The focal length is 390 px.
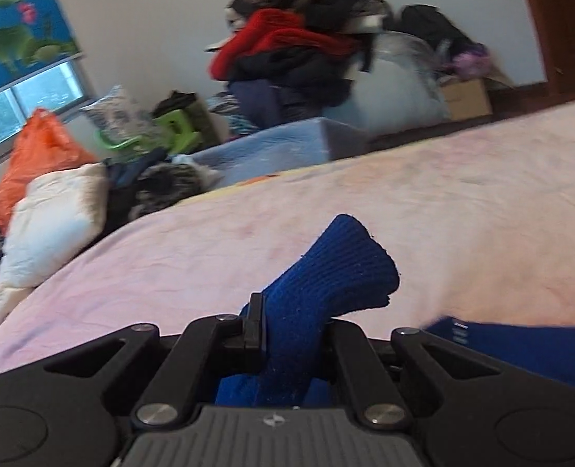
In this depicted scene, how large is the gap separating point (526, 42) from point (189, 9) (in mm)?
2140

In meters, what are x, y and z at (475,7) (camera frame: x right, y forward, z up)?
(1.024, 1.629, 1.187)

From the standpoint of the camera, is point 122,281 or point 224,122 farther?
point 224,122

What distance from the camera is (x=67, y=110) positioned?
220.6cm

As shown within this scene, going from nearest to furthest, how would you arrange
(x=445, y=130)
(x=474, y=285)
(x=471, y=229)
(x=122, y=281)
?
(x=474, y=285) < (x=471, y=229) < (x=122, y=281) < (x=445, y=130)

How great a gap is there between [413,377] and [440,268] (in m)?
0.282

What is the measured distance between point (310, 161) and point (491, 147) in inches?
17.34

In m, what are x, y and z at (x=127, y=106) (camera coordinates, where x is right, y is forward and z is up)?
(-1.015, 2.210, 0.794)

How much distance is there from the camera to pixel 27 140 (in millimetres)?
1066

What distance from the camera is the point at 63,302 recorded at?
592 mm

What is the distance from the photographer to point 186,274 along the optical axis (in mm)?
518

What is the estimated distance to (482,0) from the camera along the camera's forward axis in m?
1.591

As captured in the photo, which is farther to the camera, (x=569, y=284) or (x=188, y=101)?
(x=188, y=101)

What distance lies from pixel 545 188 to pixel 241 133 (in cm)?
160.0

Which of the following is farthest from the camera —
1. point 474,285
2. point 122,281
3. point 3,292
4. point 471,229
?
point 3,292

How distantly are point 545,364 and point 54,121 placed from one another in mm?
1333

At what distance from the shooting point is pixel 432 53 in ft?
5.224

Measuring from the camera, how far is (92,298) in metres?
0.562

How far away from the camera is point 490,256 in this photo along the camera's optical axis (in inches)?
12.33

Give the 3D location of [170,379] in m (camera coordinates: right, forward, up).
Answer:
(-0.022, 0.068, -0.028)

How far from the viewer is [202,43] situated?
238.5 cm

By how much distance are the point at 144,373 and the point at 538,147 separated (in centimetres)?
49.5

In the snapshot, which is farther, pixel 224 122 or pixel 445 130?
pixel 224 122
